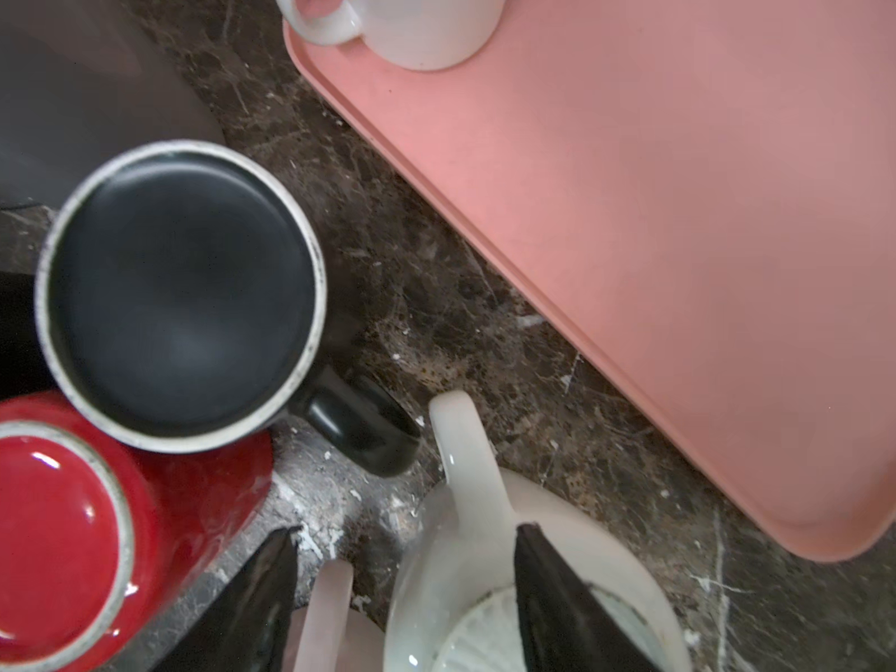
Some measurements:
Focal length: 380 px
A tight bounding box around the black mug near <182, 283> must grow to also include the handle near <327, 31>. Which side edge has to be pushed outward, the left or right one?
right
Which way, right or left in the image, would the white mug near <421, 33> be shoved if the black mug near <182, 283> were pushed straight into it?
right
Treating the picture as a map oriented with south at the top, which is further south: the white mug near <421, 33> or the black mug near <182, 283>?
the white mug
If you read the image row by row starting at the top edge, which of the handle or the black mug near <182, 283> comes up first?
the handle
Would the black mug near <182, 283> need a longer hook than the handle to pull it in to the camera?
no
